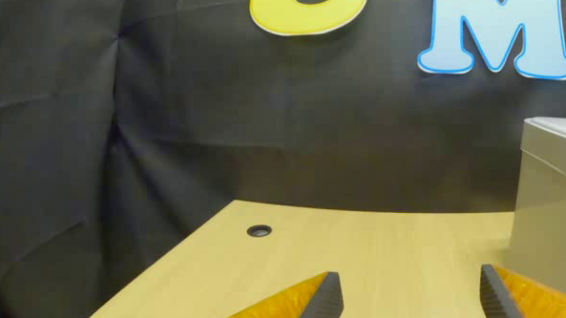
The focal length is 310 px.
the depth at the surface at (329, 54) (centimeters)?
67.8 cm

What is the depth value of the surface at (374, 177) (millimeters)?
719 mm

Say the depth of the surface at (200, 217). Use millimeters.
960 mm

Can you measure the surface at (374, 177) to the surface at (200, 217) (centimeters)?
57.7 cm

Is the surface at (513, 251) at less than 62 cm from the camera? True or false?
true

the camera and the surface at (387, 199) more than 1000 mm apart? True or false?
false

